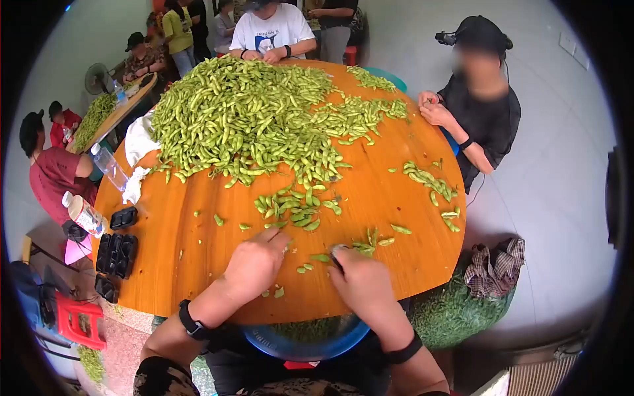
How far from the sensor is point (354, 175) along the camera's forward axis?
470mm

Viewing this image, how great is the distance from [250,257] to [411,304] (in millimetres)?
971

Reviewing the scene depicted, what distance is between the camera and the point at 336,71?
0.812 m

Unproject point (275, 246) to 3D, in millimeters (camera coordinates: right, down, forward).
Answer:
(-54, 70, 285)

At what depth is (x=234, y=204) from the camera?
0.416 metres

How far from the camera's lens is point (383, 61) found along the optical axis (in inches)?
71.96

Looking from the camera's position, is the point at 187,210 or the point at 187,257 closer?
the point at 187,257

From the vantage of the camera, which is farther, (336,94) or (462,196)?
(336,94)

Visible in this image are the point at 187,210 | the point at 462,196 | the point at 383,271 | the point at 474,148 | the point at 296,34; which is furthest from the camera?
the point at 296,34

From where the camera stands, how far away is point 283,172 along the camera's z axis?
0.465 meters

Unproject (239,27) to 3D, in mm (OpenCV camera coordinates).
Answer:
(-431, -993, 815)

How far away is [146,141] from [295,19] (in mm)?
971

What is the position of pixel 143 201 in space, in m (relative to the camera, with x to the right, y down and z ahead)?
(-0.457, 0.010, 0.405)

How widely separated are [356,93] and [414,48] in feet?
5.401

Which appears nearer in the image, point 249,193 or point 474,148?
point 249,193

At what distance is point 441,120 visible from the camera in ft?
1.868

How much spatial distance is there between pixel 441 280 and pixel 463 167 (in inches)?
22.37

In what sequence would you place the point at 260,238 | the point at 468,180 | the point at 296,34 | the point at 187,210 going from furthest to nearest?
the point at 296,34
the point at 468,180
the point at 187,210
the point at 260,238

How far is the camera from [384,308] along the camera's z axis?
23.1 cm

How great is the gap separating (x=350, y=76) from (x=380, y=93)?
0.173m

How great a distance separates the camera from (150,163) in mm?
478

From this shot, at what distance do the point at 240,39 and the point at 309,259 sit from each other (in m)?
1.226

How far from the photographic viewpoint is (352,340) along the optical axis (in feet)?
1.385
